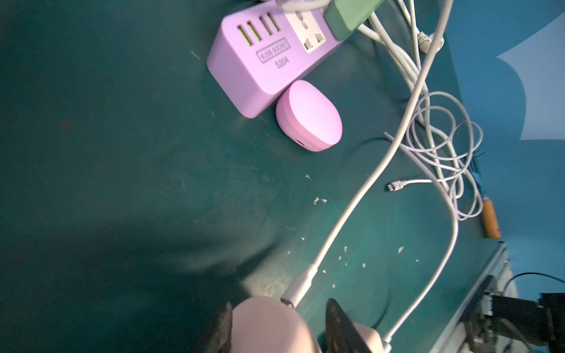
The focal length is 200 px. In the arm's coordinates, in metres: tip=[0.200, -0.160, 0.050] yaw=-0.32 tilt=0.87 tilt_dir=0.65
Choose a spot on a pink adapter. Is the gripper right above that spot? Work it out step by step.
Pink adapter: pixel (269, 324)
Spot straight below the gripper: (278, 304)
Offset right in the picture: about -0.008 m
Offset up in the picture: about -0.005 m
Picture right, in the arm's axes = (cos(yaw), sin(yaw)) = (cos(-0.32), sin(-0.32)) = (0.949, -0.315)
Picture up, in the arm's axes = (-sin(yaw), cos(yaw)) = (0.315, 0.949)
Move = offset right * picture right + offset up * picture up = -0.008 * (0.949, -0.315) + (-0.005) * (0.315, 0.949) = (-0.009, -0.002) m
Target = tip + move = (0.200, -0.160) + (-0.009, -0.002) = (0.191, -0.162) m
Distance to move = sqrt((-0.009)^2 + (-0.002)^2) = 0.009 m
Lined up (within 0.02 m)? 0.009 < 0.02, so yes
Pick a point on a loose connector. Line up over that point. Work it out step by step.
Loose connector: pixel (394, 186)
Spot straight below the gripper: (278, 304)
Offset right in the picture: about 0.194 m
Offset up in the picture: about 0.088 m
Picture right, in the arm's axes = (cos(yaw), sin(yaw)) = (cos(-0.32), sin(-0.32)) = (0.949, -0.315)
Picture up, in the arm's axes = (-sin(yaw), cos(yaw)) = (0.315, 0.949)
Move = offset right * picture right + offset up * picture up = 0.194 * (0.949, -0.315) + 0.088 * (0.315, 0.949) = (0.212, 0.022) m
Target = tip + move = (0.200, -0.160) + (0.212, 0.022) = (0.412, -0.138) m
Distance to move = sqrt(0.212^2 + 0.022^2) = 0.213 m
Lined up already (within 0.02 m)? 0.213 >= 0.02, so no
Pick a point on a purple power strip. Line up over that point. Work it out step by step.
Purple power strip: pixel (259, 67)
Spot straight below the gripper: (278, 304)
Offset right in the picture: about -0.011 m
Offset up in the picture: about 0.124 m
Picture right, in the arm's axes = (cos(yaw), sin(yaw)) = (cos(-0.32), sin(-0.32)) = (0.949, -0.315)
Picture up, in the arm's axes = (-sin(yaw), cos(yaw)) = (0.315, 0.949)
Move = offset right * picture right + offset up * picture up = -0.011 * (0.949, -0.315) + 0.124 * (0.315, 0.949) = (0.029, 0.121) m
Target = tip + move = (0.200, -0.160) + (0.029, 0.121) = (0.229, -0.039) m
Distance to move = sqrt(0.029^2 + 0.121^2) = 0.124 m
Lined up already (within 0.02 m)? 0.124 >= 0.02, so no
